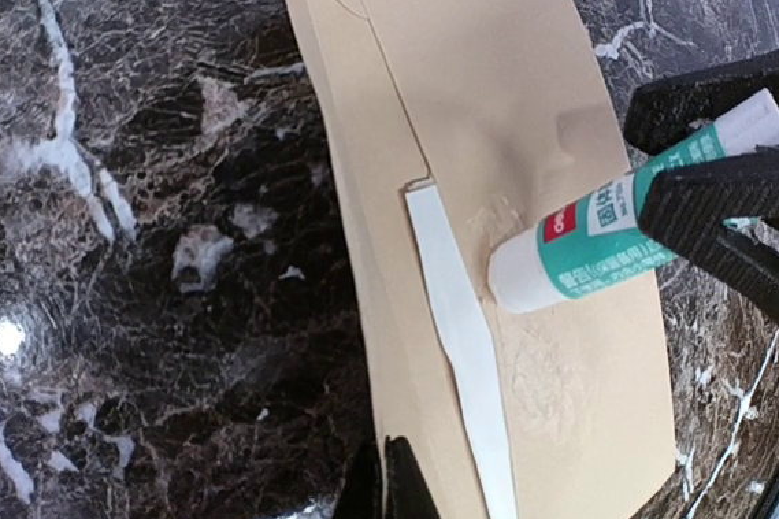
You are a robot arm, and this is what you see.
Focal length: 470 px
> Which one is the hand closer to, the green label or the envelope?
the green label
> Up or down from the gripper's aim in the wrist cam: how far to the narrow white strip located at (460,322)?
9 millimeters up
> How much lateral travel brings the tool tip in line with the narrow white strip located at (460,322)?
21 millimeters right
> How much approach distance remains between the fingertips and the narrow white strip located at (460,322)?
37 millimeters
